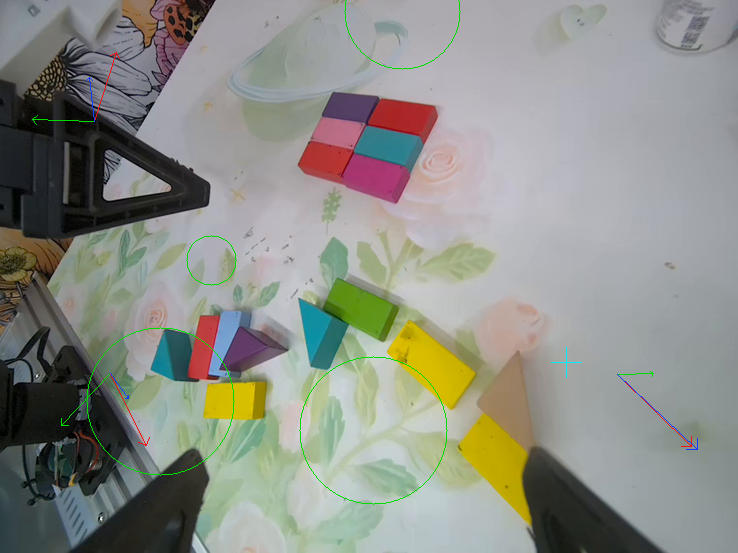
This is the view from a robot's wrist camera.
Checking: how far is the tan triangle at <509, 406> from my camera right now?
191 millimetres.

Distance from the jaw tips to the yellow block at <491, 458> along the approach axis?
Roughly 71 millimetres.

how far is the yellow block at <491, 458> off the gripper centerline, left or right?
79 millimetres right or so.

